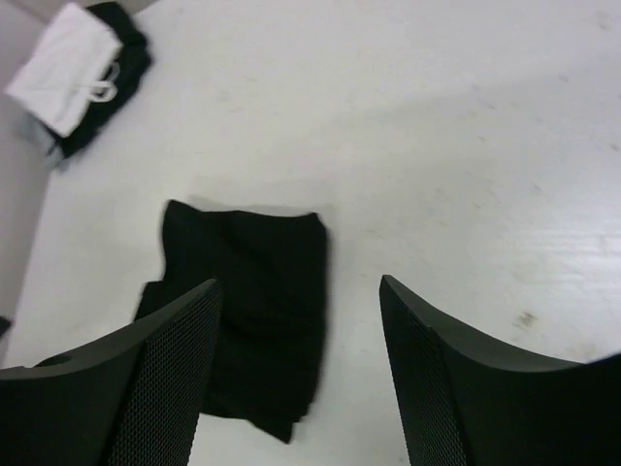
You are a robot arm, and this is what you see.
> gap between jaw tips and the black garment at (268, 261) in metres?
0.171
